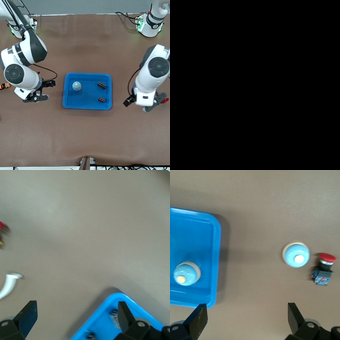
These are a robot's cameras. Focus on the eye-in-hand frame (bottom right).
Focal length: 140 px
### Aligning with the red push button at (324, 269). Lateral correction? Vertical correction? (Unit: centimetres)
Just 18.4 centimetres to the right and 0.4 centimetres up.

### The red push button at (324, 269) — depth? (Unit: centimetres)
It's 34.2 centimetres away.

